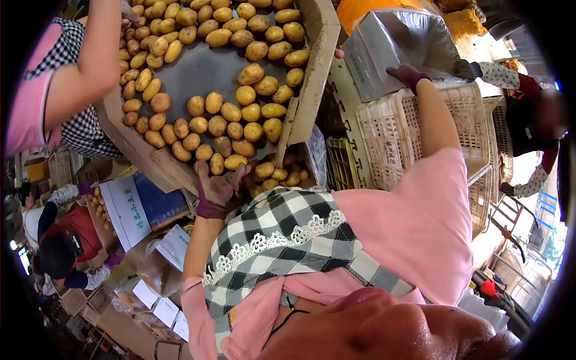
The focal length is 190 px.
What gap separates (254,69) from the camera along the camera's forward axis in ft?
1.13

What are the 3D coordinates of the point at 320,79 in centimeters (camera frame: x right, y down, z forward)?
(6.2, -19.6, 31.9)

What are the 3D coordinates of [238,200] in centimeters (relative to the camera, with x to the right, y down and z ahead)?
(-18.8, 7.6, 67.1)

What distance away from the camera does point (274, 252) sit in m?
0.21

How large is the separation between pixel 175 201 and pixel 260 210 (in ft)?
2.75

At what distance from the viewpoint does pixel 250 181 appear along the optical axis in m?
0.61

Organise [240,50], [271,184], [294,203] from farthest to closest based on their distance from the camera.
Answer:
[271,184] → [240,50] → [294,203]

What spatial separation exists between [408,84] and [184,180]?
1.903 feet

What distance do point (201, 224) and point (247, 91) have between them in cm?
30.8

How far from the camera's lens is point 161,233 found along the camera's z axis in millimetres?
1060

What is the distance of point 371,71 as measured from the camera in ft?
1.54

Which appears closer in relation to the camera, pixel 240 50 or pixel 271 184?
pixel 240 50

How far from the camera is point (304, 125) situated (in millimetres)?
356

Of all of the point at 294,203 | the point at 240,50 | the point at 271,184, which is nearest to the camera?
the point at 294,203

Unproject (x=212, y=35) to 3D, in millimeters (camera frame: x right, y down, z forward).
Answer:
(-170, -322, 292)

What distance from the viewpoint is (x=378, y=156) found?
0.62 meters

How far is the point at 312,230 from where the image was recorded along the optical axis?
221 millimetres

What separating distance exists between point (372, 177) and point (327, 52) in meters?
0.55

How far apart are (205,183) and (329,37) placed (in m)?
0.41

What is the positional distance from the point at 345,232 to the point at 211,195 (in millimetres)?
294

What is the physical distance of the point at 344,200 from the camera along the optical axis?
0.841ft
